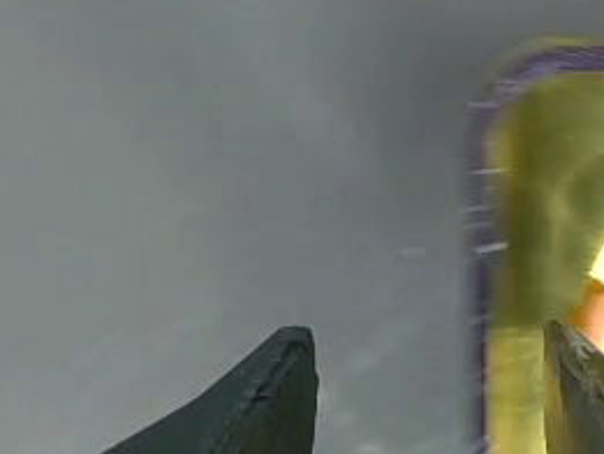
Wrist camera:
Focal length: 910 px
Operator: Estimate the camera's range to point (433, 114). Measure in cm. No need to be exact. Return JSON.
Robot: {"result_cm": 19}
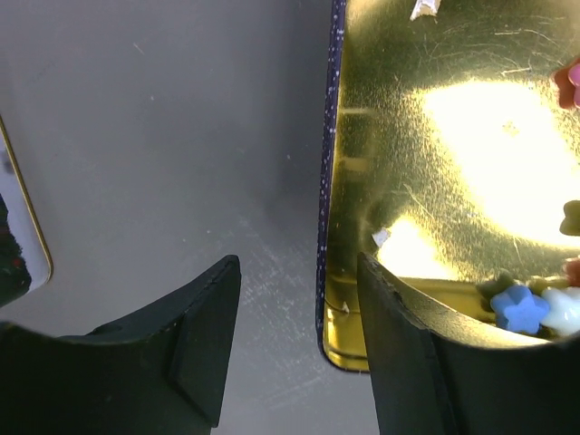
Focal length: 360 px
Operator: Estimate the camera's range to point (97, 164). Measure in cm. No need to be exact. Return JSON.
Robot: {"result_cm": 19}
